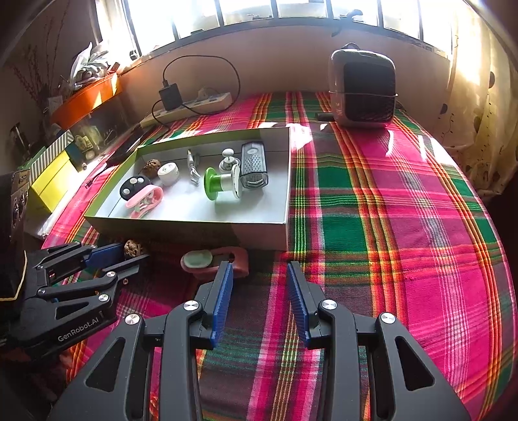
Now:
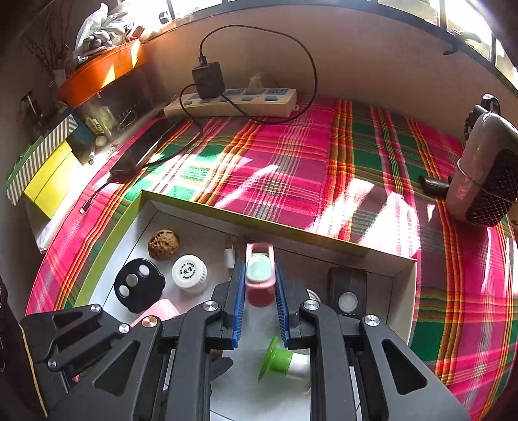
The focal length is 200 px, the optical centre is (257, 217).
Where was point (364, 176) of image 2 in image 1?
[271, 121]
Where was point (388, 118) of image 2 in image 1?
[299, 94]
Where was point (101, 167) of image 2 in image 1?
[96, 166]
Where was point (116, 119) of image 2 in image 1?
[101, 137]
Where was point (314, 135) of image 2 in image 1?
[241, 113]
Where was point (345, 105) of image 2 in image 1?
[267, 95]
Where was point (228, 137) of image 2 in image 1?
[187, 126]
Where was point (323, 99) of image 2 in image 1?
[251, 96]
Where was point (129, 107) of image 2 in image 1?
[111, 127]
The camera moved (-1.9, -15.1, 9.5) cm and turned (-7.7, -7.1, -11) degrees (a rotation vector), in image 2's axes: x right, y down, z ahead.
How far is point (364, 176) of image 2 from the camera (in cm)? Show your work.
In image 1: (271, 121)
Lens distortion: too large to triangulate
Depth ≈ 19.2 cm
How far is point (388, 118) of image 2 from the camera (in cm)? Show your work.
In image 1: (299, 94)
Lens distortion: too large to triangulate
Depth ≈ 26.6 cm
